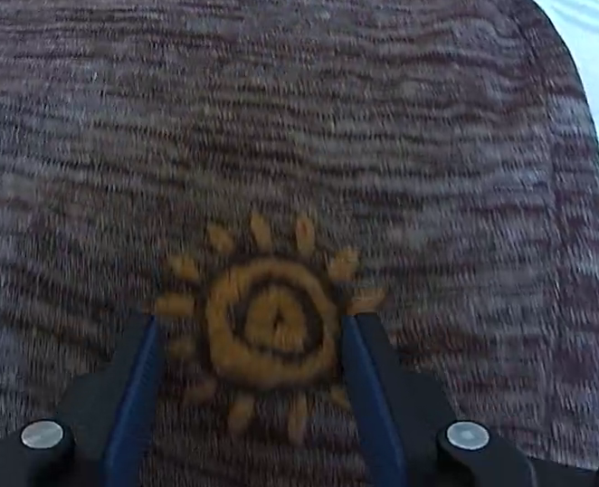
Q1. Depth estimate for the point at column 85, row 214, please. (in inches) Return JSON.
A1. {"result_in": 5.5}

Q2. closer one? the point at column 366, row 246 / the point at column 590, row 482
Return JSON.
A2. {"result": "point at column 590, row 482"}

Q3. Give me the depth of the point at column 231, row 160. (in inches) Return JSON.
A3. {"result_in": 5.8}

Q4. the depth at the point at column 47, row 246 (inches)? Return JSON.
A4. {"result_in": 5.3}

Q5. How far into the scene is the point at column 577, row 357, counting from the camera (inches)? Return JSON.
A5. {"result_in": 4.8}

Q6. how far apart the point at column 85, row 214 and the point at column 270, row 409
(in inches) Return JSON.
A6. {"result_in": 2.8}

